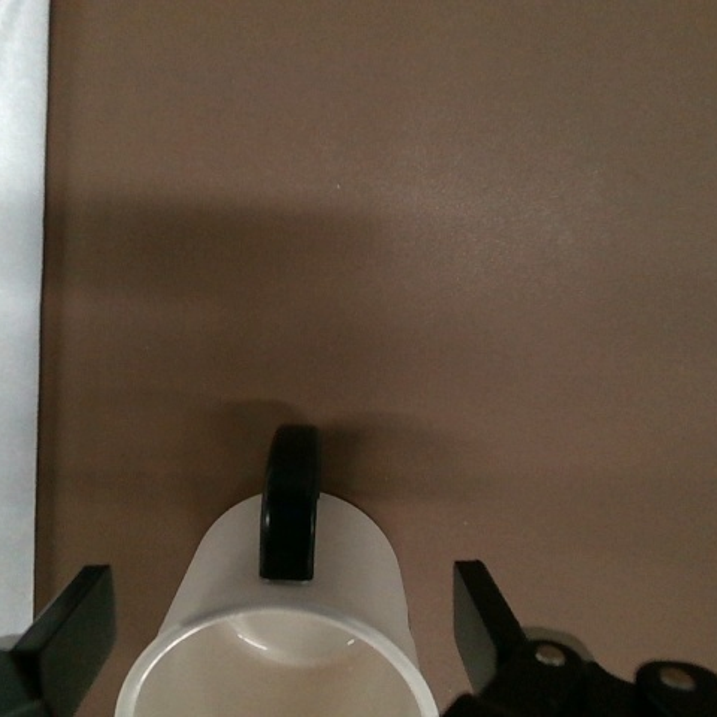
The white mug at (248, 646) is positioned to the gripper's left.
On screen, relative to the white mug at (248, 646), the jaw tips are higher.
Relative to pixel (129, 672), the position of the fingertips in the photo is higher.
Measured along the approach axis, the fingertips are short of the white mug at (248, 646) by 3.4 in.
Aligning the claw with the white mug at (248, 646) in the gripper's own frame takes 0.9 in left and 3.1 in down.
